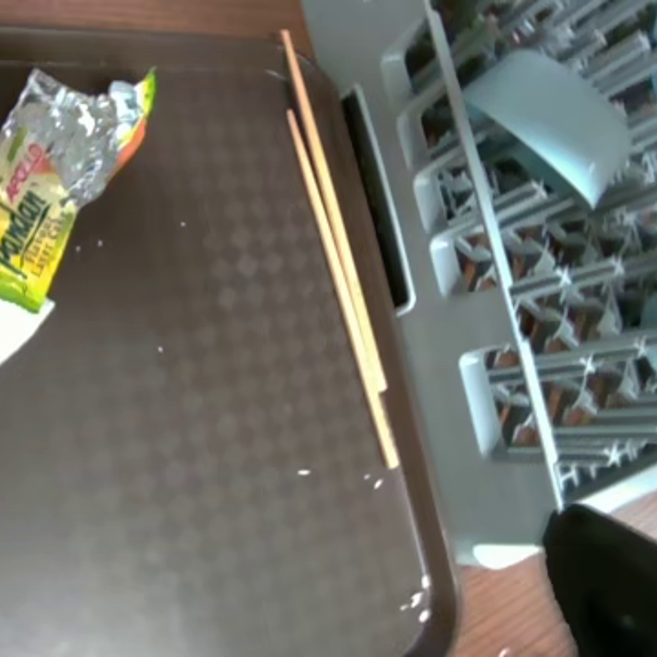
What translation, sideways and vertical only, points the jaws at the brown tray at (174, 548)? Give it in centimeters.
left: 4.7, down: 16.7
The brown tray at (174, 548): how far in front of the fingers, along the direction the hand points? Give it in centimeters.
15.7
